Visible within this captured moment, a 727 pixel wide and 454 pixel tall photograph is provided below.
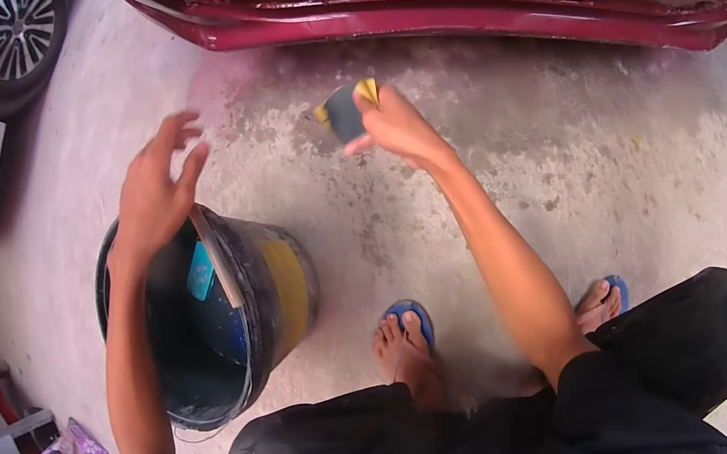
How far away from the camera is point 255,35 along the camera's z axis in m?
0.48

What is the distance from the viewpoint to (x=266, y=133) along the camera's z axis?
2.275 feet

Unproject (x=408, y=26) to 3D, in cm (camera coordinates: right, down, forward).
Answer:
(5.4, -28.7, 42.4)

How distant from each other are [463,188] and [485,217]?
0.04 metres

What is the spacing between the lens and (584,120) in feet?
1.82

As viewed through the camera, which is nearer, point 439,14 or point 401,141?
point 401,141

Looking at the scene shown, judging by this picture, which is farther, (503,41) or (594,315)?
(503,41)

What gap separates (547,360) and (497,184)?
0.37m

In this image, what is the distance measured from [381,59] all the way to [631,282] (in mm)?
700

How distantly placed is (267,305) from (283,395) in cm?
41.6

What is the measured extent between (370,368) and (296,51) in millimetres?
692

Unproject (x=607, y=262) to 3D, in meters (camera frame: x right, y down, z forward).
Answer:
(0.476, 0.073, 0.543)

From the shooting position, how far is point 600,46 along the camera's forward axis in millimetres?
541

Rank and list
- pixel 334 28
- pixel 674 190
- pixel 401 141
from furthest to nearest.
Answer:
pixel 674 190, pixel 334 28, pixel 401 141

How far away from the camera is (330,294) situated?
663mm

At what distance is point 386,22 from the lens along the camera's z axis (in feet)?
1.41

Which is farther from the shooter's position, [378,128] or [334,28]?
[334,28]

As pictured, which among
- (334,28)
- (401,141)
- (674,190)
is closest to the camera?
(401,141)

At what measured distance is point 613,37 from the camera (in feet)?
1.18

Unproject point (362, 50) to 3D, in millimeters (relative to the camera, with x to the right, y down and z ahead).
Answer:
(-15, -372, 651)

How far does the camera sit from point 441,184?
0.34 meters

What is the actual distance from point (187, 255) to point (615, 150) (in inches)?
34.20

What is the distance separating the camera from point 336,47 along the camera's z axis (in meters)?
0.66
